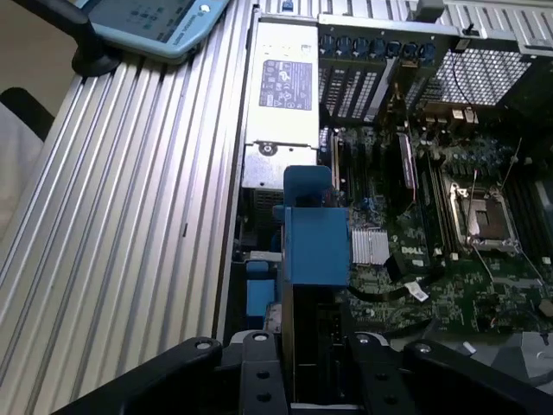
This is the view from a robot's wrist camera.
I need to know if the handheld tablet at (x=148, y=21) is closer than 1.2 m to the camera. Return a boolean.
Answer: true
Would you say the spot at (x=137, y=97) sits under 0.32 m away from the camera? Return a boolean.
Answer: false
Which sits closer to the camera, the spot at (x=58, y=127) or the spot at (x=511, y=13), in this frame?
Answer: the spot at (x=58, y=127)
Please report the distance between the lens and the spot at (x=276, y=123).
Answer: 0.306 m
